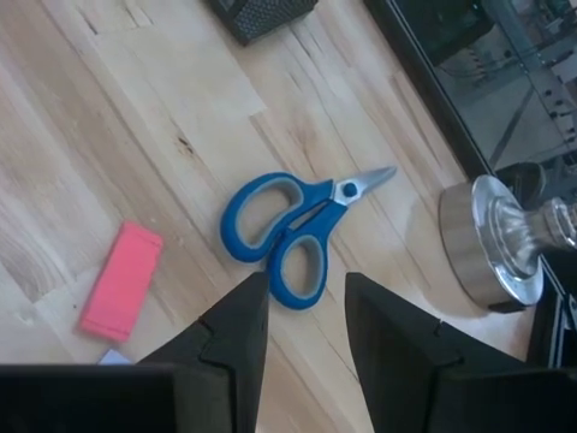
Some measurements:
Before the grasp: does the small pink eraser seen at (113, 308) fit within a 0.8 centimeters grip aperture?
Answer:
No.
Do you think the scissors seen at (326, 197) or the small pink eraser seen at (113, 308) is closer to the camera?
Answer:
The closer one is the small pink eraser.
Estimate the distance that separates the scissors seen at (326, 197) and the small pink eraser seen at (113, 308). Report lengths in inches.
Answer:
About 5.8 inches apart.
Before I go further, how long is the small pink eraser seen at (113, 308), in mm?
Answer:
Approximately 47 millimeters.
